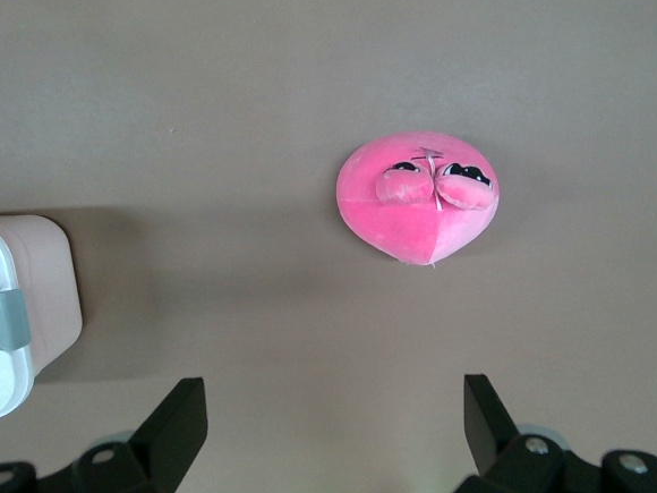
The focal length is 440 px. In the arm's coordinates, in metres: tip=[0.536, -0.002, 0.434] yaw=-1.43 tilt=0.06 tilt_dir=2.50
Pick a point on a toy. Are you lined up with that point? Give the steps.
Toy: at (416, 190)
Spot straight below the gripper: (365, 229)
Gap right in the picture ≈ 0.049 m
Gap up in the picture ≈ 0.051 m
Picture right, in the arm's axes = (cos(yaw), sin(yaw)) = (cos(-1.43), sin(-1.43)) = (0.140, -0.990)
Picture up, in the arm's axes = (-sin(yaw), cos(yaw)) = (0.990, 0.140)
Move = gap right × picture right + gap up × picture up = 0.049 × (0.140, -0.990) + 0.051 × (0.990, 0.140) = (0.057, -0.041) m
New position = tip + move = (0.536, -0.002) + (0.057, -0.041) = (0.593, -0.043) m
Length of the move = √(0.057² + (-0.041)²) = 0.070 m
Lined up (within 0.02 m)? 0.070 ≥ 0.02, so no
